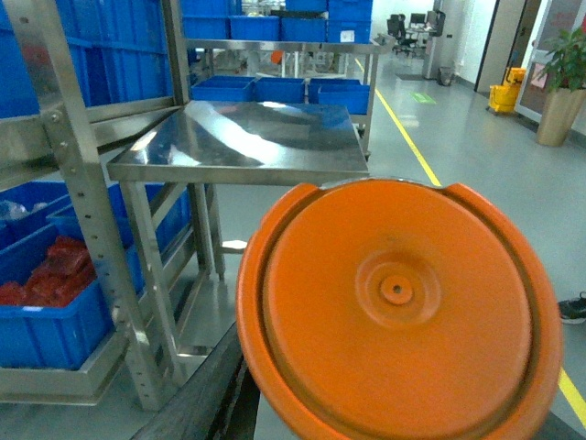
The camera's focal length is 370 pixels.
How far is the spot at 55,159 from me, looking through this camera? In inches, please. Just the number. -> 26
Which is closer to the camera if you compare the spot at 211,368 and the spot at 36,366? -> spot at 211,368
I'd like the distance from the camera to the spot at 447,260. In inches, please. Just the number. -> 3
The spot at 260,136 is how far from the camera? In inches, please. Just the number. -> 37
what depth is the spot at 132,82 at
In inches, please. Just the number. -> 40
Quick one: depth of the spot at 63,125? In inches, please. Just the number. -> 25
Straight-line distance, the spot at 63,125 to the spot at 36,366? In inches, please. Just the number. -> 22
